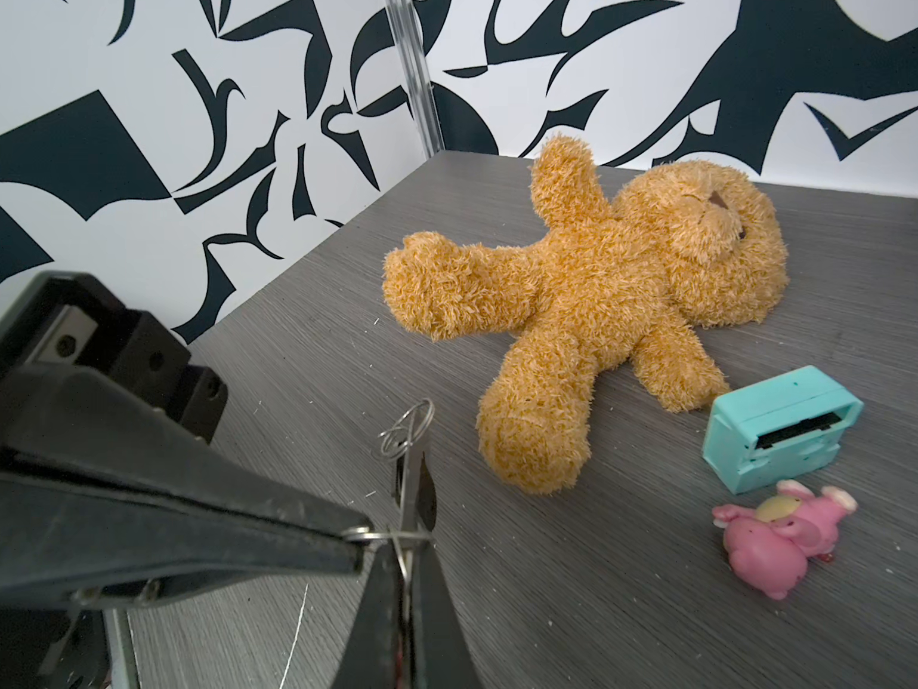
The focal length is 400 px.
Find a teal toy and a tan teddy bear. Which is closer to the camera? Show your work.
Teal toy: pixel (775, 428), depth: about 21.7 cm
Tan teddy bear: pixel (656, 262), depth: about 30.9 cm
Comparison: 21.7 < 30.9
Closer to the camera: teal toy
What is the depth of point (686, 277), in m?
0.302
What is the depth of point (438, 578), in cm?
7.9
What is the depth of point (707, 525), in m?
0.247
